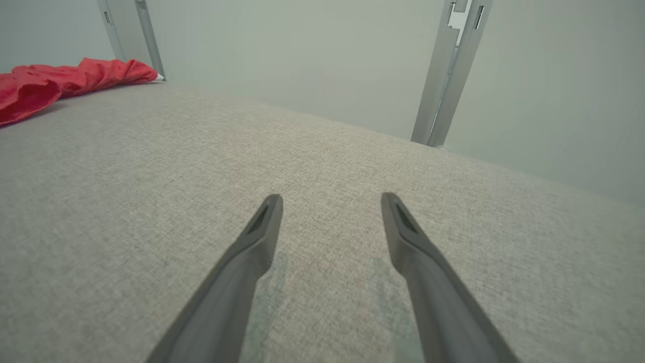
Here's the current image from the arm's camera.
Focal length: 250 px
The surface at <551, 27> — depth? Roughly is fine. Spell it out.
thirty-seven centimetres
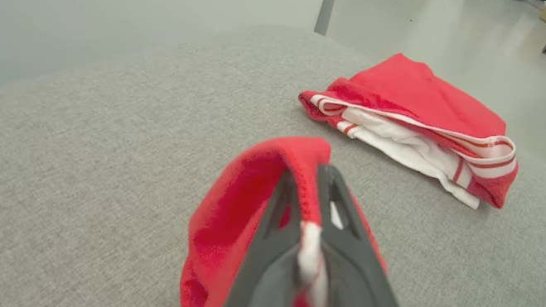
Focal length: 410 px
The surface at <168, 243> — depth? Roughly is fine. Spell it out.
twenty-two centimetres
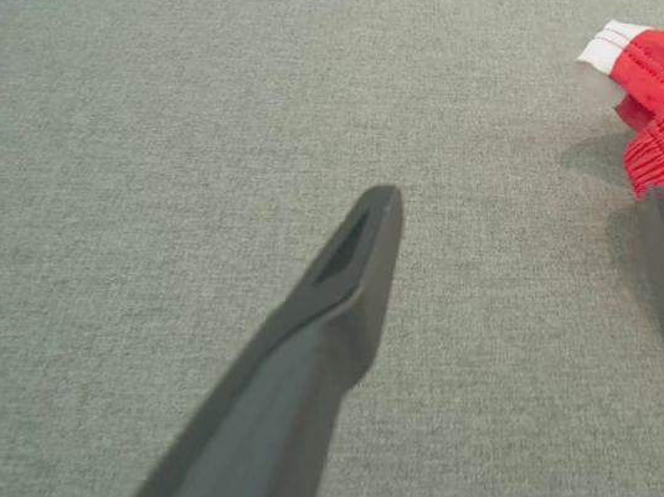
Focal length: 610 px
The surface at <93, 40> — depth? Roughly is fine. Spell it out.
thirty-three centimetres
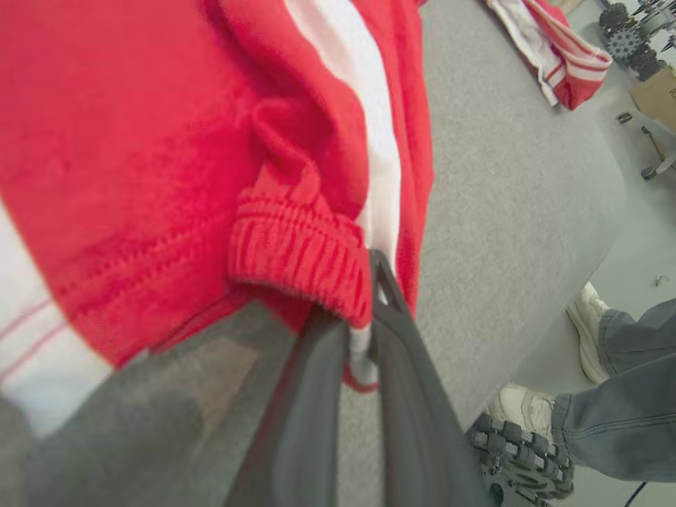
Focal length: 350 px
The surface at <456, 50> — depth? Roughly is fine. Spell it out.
twenty-six centimetres
